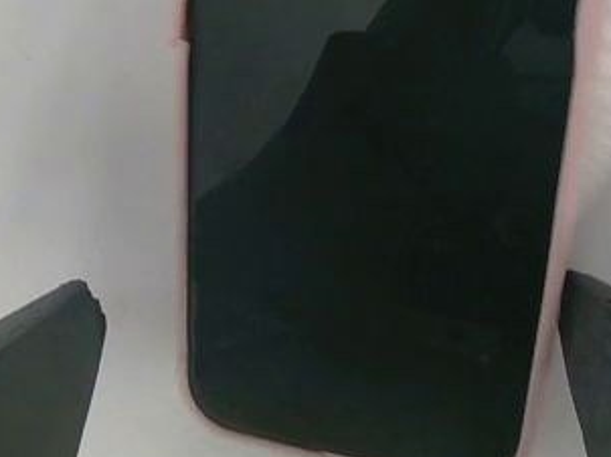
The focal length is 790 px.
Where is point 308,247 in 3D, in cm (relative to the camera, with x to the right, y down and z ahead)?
(0.1, 0.4, 15.1)

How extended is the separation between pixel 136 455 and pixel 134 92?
8.8 centimetres

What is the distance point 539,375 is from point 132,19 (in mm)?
107

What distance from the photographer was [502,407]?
0.15m

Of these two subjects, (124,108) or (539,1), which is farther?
(124,108)

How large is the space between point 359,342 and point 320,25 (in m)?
0.06

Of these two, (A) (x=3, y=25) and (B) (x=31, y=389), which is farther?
(A) (x=3, y=25)

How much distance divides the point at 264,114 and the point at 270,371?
0.175 feet

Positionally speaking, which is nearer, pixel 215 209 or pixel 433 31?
pixel 433 31

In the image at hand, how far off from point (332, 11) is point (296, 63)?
0.038ft

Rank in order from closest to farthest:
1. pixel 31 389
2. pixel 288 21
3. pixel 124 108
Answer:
pixel 31 389, pixel 288 21, pixel 124 108

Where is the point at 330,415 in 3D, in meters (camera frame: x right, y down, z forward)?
(0.005, 0.038, 0.163)

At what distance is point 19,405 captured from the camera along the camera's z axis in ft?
0.37

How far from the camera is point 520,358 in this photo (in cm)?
14.7

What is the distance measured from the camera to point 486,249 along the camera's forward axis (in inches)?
5.56

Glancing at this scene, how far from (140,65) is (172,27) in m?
0.01

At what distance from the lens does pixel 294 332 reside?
0.16 m

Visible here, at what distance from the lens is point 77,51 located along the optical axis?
0.542 ft

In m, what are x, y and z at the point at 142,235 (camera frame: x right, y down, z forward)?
(-0.035, 0.001, 0.174)

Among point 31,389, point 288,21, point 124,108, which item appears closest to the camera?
point 31,389

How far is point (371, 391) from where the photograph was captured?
158mm

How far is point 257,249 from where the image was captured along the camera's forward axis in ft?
0.51

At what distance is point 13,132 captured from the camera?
0.18m
